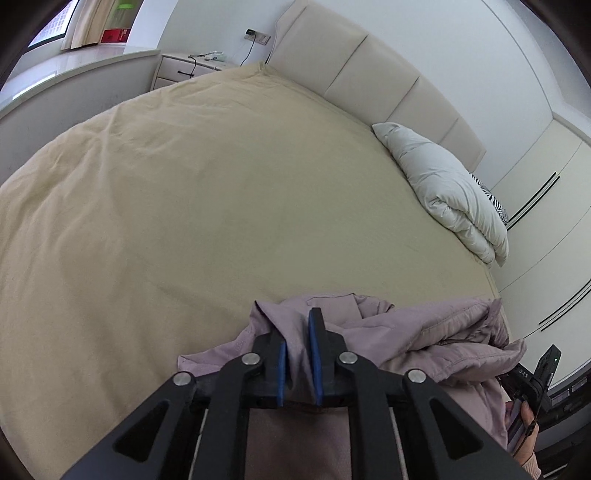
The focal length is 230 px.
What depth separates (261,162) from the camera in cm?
32.5

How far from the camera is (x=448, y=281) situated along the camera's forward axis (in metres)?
0.477

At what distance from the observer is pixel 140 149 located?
0.209 metres

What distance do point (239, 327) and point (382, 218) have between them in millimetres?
381

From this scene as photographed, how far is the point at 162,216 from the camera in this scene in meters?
0.181

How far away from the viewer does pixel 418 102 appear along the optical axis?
102.9 cm

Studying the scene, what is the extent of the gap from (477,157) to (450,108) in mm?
483

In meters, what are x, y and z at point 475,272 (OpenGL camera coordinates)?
(0.734, -0.068, -0.709)

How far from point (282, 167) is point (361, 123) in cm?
107.9

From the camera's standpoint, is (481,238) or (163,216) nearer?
(163,216)

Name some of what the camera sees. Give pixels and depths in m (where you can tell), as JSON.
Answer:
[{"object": "bed", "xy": [184, 203], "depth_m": 0.204}, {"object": "headboard", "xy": [369, 81], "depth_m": 0.992}, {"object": "mauve padded jacket", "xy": [424, 332]}]

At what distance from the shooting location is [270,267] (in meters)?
0.217

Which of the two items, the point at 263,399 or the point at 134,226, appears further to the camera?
the point at 134,226

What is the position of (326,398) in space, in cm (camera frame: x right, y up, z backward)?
(1.0, -4.7, -6.3)

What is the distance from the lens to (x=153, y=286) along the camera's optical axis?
5.66 inches

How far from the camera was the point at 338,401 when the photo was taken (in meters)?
0.064

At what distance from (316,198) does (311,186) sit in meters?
0.031

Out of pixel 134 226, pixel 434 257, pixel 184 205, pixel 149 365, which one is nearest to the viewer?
pixel 149 365
